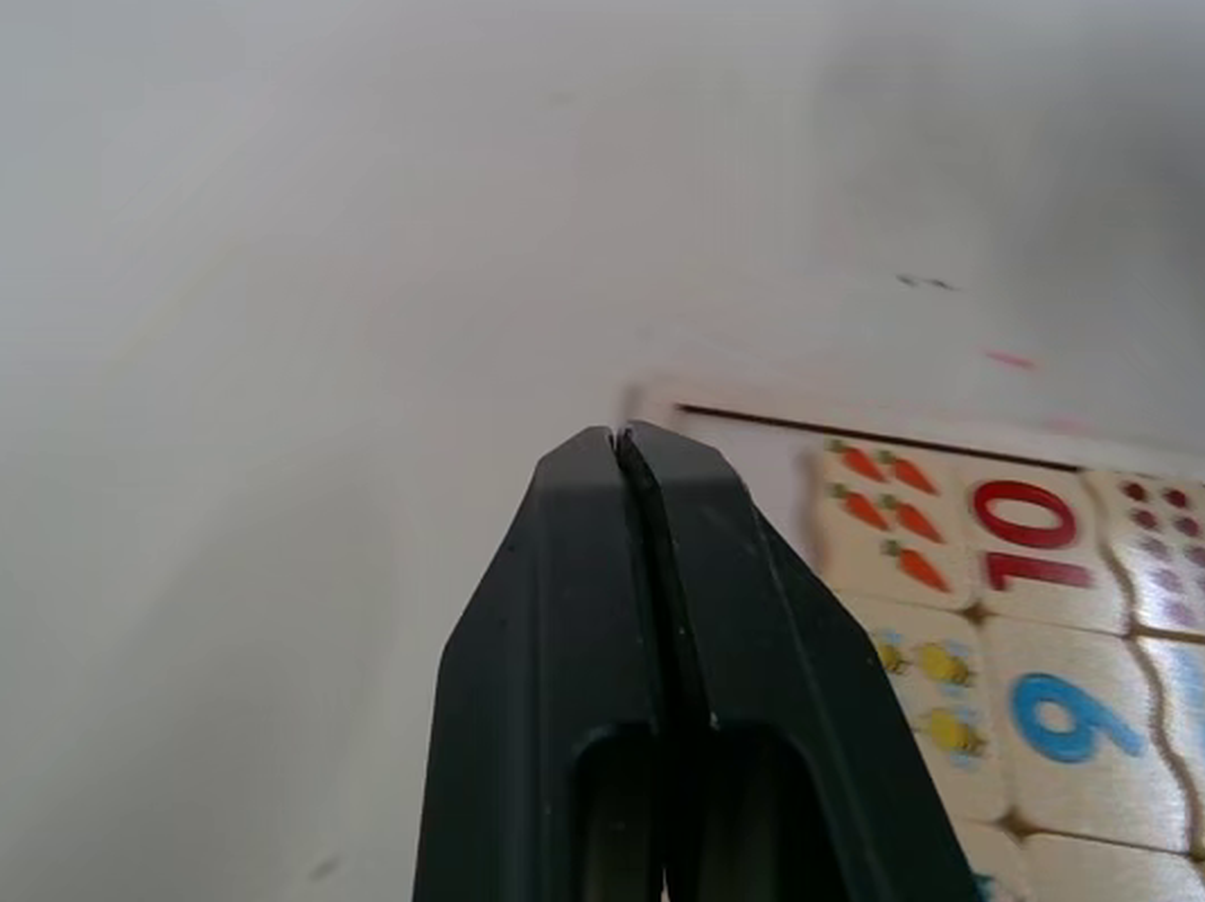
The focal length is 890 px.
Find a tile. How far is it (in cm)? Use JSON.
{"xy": [1088, 770], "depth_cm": 14.3}
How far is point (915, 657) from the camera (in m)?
0.15
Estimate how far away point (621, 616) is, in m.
0.06
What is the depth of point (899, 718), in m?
0.06
